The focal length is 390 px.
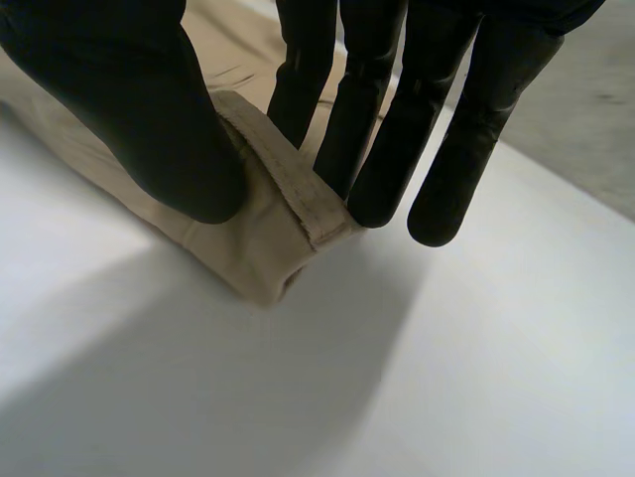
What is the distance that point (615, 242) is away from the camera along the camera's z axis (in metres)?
0.377

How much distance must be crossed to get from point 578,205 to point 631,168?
0.392 ft

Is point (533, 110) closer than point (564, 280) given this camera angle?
No

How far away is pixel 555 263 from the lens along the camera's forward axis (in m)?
0.270

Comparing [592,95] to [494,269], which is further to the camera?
[592,95]

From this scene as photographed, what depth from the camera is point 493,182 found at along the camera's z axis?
0.362 m

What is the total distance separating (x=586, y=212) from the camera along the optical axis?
1.469 ft

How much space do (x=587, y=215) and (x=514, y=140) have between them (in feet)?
0.543

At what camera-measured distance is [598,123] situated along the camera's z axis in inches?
19.84

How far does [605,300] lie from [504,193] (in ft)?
0.405

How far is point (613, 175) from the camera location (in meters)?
0.517

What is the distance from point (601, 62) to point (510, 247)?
1.272ft

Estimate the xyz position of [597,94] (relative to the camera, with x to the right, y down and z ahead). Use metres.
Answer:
(0.362, -0.179, 0.493)

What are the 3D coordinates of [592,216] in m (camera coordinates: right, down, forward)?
(0.317, -0.022, 0.440)

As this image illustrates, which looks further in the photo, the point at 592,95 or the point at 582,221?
the point at 592,95

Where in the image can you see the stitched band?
[289,194]

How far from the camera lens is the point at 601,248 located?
1.117ft

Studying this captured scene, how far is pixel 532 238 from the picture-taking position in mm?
284
